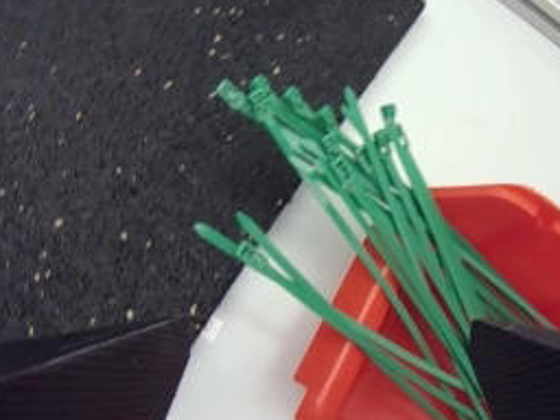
- the point at (197, 36) camera range: 34.1 centimetres
- depth at the point at (136, 82): 32.3 centimetres
- spatial distance the point at (95, 145) to the point at (136, 82): 5.3 centimetres
- true distance the point at (167, 351) to the point at (197, 36): 28.1 centimetres
- true distance the point at (16, 53) to the point at (515, 263): 36.4 centimetres
- distance from camera to the point at (16, 53): 31.5 centimetres
- the point at (95, 145) depth beyond the point at (515, 263): 4.1 centimetres
- depth excess of the point at (541, 265) over the point at (167, 351): 14.0 centimetres
